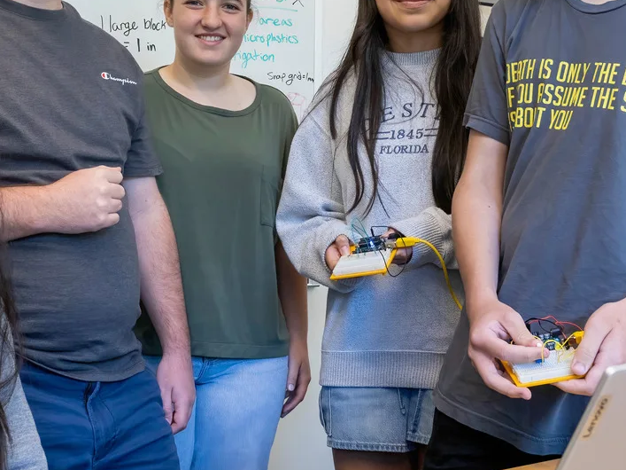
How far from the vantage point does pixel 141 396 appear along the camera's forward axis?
1.50m

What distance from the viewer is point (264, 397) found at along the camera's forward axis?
197 cm

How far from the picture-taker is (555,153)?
4.37 feet

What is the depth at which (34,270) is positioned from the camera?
54.3 inches

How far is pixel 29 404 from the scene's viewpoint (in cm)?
134

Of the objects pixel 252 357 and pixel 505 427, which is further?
pixel 252 357

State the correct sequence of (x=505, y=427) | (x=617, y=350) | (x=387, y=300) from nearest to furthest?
(x=617, y=350) < (x=505, y=427) < (x=387, y=300)

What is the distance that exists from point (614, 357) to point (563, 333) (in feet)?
0.39

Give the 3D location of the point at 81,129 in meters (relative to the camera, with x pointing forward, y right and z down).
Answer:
(1.48, -0.38, -0.17)

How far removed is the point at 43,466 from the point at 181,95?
1.04m

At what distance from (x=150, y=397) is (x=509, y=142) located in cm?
71

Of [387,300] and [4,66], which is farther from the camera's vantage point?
[387,300]

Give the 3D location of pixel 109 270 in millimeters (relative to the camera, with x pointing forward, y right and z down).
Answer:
(1473, -327, 56)

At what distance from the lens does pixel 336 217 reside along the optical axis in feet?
5.78

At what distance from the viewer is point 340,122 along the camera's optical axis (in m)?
1.81

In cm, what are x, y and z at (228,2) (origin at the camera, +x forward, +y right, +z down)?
(197, -18, -51)

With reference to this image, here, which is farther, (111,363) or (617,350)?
(111,363)

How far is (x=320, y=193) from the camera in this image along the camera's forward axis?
1.80m

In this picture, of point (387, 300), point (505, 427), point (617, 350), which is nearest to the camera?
point (617, 350)

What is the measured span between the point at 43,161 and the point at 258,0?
1482mm

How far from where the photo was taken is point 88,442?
1.38 metres

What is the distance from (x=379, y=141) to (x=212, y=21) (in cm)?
48

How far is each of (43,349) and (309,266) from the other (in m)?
0.54
